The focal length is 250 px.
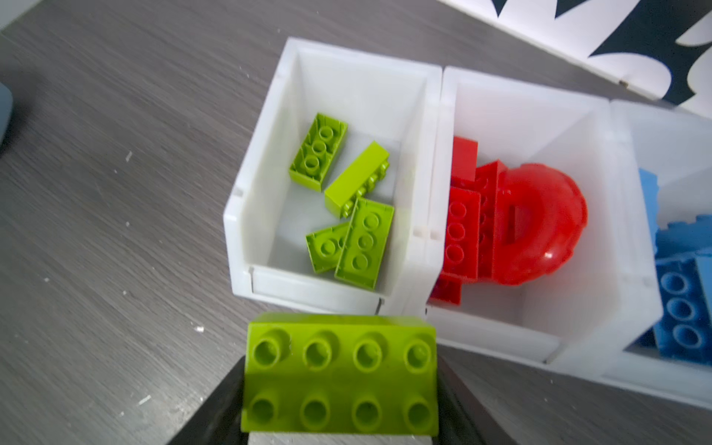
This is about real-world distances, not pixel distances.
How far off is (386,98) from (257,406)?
0.673ft

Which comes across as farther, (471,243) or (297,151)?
(297,151)

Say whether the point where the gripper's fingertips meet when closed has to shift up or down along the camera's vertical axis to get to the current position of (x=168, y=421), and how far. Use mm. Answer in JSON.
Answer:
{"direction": "down", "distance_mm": 87}

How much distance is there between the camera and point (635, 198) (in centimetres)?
15.8

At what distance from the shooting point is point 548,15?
1.036 feet

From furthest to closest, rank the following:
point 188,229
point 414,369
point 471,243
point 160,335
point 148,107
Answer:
point 148,107, point 188,229, point 160,335, point 471,243, point 414,369

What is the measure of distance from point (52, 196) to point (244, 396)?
30.0cm

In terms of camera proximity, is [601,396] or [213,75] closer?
[601,396]

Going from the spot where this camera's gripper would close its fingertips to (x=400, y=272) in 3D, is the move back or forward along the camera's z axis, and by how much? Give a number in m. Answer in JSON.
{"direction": "forward", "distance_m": 0.055}

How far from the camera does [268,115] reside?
17.1 centimetres

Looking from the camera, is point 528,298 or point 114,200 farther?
point 114,200

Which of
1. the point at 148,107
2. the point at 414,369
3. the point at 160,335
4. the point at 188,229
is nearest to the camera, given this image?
the point at 414,369

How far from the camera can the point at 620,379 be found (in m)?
0.17

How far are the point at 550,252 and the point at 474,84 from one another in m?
0.12

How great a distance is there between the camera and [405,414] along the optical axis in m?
0.07

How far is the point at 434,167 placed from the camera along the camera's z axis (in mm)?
161

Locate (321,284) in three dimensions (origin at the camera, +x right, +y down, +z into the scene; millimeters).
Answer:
(-13, 39, 171)

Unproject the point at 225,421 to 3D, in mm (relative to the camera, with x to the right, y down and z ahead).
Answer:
(-32, 51, 68)

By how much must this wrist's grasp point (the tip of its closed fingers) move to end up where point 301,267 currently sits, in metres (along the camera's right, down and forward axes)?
(-0.033, -0.015, 0.122)

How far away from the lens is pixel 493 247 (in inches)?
7.37

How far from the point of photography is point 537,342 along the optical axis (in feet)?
0.54

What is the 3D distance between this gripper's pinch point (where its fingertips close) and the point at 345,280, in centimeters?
9.8

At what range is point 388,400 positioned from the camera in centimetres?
7.5

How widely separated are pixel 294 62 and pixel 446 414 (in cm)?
21.1

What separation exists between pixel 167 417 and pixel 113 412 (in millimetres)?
41

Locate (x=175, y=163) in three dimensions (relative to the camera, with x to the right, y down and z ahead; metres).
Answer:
(-0.164, -0.056, 0.248)

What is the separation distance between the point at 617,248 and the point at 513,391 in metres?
0.12
